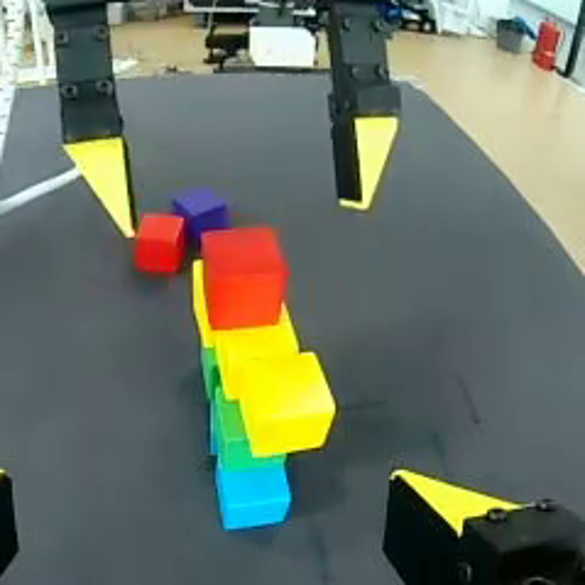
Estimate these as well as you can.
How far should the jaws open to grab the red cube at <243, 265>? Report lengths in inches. 1.3 inches
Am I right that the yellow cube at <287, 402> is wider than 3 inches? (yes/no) no
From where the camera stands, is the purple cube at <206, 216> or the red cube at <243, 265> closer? the red cube
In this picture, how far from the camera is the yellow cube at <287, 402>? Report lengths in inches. 7.5 inches
